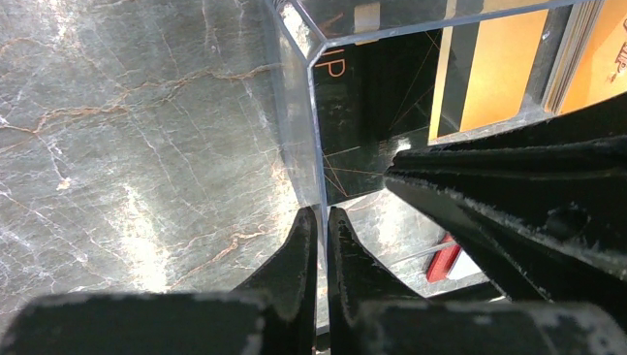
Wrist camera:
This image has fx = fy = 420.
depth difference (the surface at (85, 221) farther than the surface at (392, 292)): 4.0 inches.
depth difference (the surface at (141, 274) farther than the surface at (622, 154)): 5.0 inches.
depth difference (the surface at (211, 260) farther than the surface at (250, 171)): 1.2 inches.
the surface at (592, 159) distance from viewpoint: 3.6 inches.
